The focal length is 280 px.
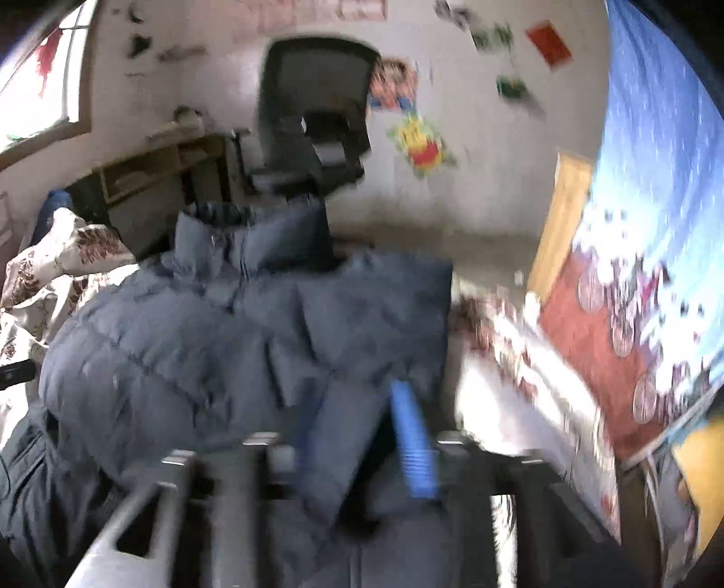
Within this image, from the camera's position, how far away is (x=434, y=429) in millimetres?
87

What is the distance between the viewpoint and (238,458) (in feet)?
0.221

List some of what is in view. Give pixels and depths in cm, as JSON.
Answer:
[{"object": "jacket", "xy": [204, 353], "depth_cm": 19.2}]

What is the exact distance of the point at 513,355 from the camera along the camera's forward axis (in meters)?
0.279

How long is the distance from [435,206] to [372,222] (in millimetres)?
435

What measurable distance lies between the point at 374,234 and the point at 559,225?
1074 millimetres

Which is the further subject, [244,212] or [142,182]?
[142,182]

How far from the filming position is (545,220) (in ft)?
5.379

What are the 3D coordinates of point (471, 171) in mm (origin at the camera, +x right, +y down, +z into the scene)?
(731, -909, 1494)

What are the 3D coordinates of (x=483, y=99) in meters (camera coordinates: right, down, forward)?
(0.764, -1.300, 1.174)

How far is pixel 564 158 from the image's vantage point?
0.770 m

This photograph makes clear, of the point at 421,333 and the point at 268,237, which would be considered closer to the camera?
the point at 421,333

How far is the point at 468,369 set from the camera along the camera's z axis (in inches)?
9.18

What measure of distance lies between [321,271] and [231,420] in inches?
9.05

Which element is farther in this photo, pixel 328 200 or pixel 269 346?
pixel 328 200

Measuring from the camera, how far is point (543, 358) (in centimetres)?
27.4

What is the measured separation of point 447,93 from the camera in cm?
118.4

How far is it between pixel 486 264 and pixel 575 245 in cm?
86.3
